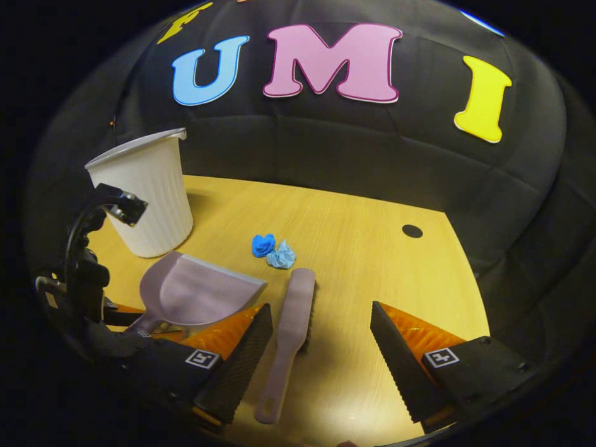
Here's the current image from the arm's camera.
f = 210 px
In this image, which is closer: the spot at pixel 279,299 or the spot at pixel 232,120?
The spot at pixel 279,299.
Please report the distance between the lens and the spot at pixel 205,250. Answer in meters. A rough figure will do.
About 0.37 metres.
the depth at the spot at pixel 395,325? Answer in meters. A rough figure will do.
About 0.10 metres.
